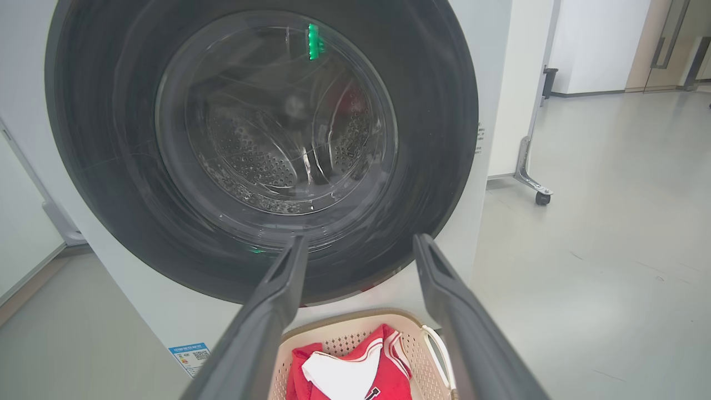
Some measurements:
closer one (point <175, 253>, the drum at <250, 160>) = point <175, 253>
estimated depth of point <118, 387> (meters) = 0.55
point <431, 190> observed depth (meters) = 0.36
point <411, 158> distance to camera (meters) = 0.36
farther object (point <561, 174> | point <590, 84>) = point <590, 84>
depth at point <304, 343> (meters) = 0.48
